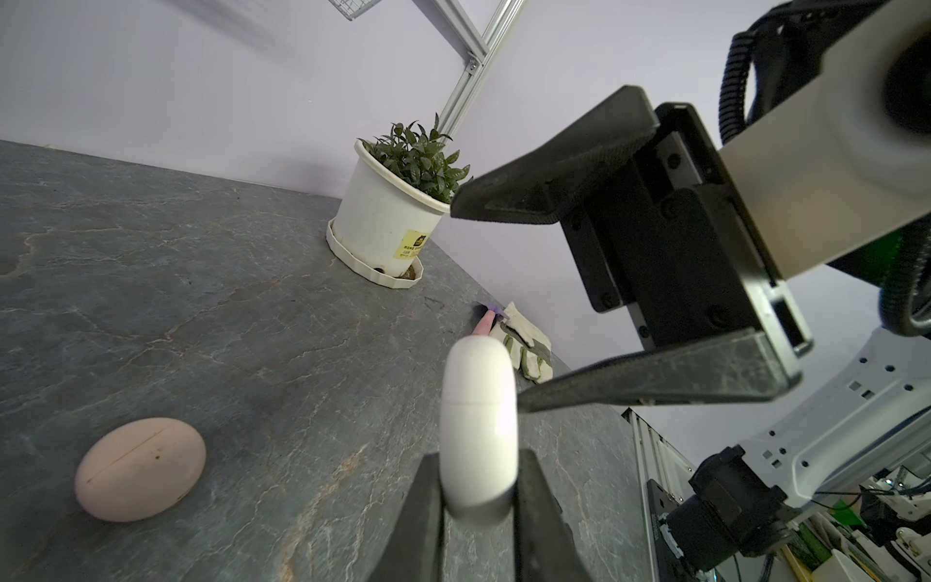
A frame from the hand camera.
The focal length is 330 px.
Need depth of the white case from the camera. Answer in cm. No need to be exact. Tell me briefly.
Close to 8 cm.

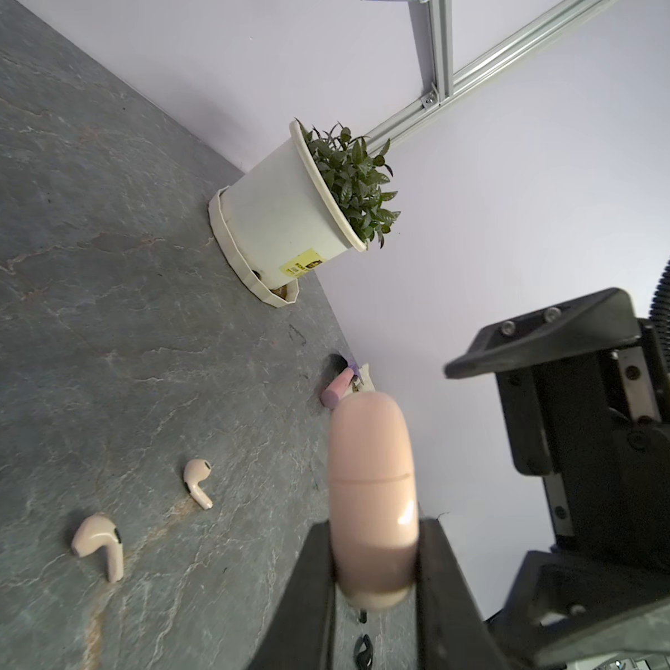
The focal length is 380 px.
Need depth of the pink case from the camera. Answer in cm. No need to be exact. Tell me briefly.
Close to 8 cm.

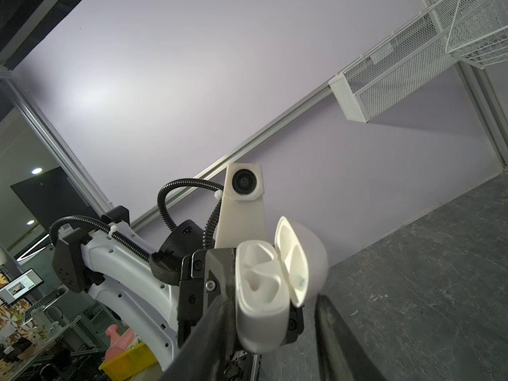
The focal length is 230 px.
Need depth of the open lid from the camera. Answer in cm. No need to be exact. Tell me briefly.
Close to 10 cm.

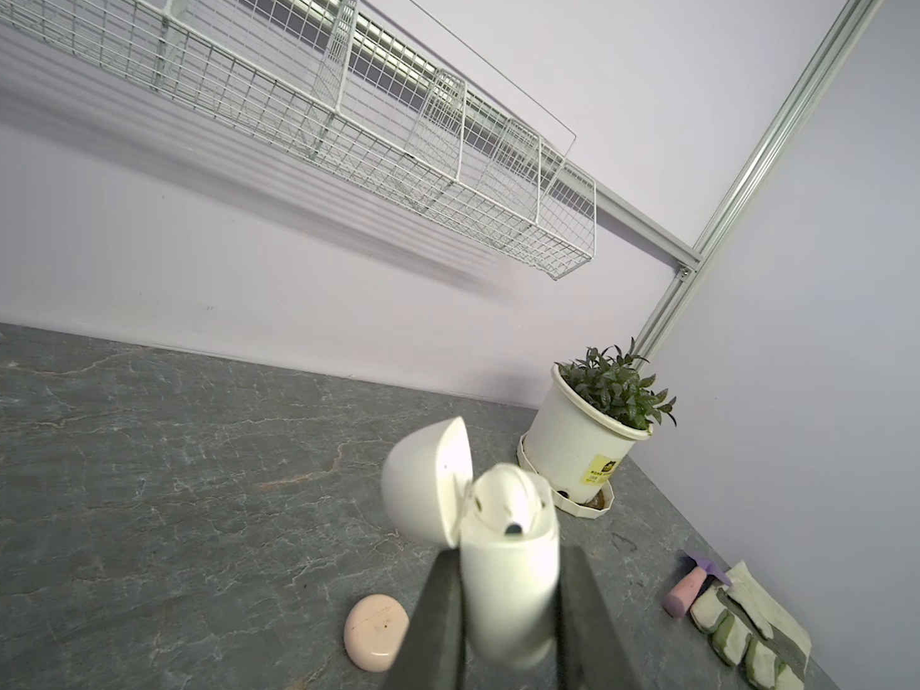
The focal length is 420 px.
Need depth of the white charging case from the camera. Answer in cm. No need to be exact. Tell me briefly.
Close to 8 cm.

